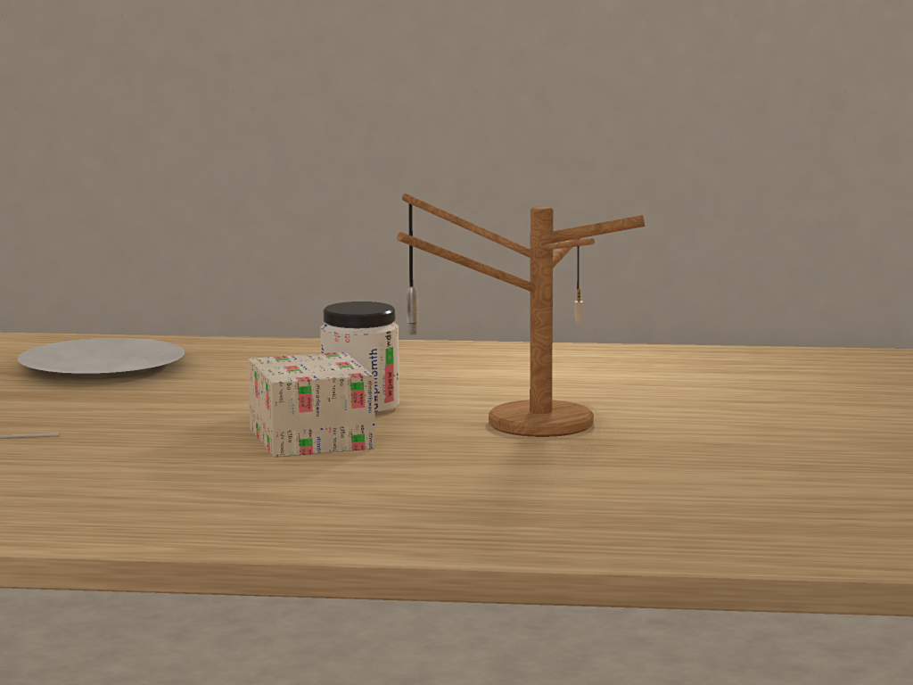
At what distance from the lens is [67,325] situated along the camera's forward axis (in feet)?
19.343

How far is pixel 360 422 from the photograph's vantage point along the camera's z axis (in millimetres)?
2058

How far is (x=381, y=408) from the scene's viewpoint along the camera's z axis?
7.207 ft

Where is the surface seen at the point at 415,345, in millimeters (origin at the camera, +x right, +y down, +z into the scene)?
(-49, 4, 2544)

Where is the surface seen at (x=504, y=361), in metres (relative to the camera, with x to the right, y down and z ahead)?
(0.056, 0.023, 2.454)

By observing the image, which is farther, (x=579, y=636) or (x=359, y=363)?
(x=579, y=636)

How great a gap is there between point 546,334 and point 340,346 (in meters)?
0.220

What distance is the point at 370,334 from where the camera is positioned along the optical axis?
2.175 metres

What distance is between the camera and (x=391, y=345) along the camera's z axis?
219.5 cm

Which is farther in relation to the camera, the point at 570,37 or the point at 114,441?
the point at 570,37

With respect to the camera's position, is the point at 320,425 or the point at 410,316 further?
the point at 410,316

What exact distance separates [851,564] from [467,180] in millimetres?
4093

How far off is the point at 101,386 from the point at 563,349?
560 millimetres

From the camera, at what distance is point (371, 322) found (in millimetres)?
2176

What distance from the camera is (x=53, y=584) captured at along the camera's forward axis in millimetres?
1742

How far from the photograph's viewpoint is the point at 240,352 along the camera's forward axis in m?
2.509

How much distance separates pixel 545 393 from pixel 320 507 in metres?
0.360

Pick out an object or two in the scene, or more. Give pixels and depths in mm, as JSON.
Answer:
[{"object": "box", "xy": [311, 404], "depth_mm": 2040}, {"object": "plate", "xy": [101, 357], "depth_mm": 2470}]
